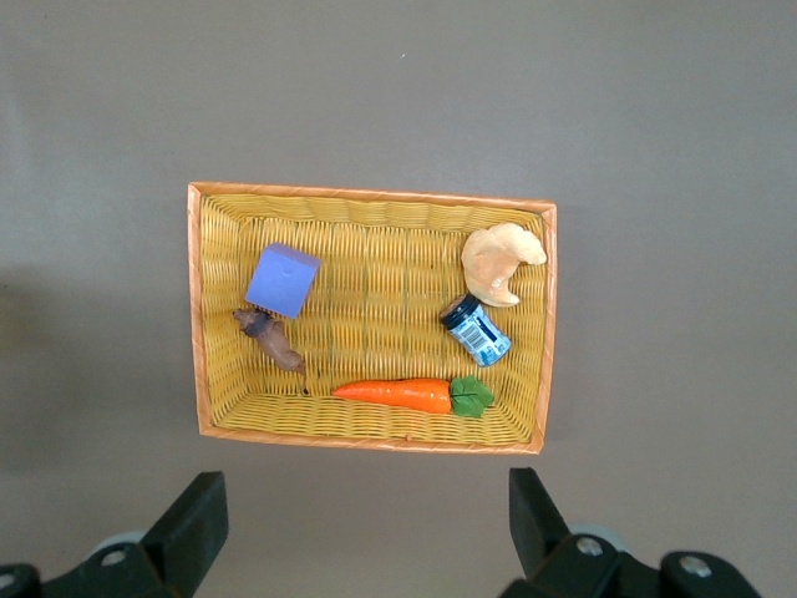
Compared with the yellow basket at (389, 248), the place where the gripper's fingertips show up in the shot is lower.
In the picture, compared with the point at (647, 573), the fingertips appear higher.
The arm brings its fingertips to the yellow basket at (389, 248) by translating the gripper 0 centimetres right, 7 centimetres up and 42 centimetres forward.
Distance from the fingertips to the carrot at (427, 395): 41 centimetres.
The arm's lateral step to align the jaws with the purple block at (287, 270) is 11 centimetres left.
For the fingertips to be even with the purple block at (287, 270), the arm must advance 36 centimetres.
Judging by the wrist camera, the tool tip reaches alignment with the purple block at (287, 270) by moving up.
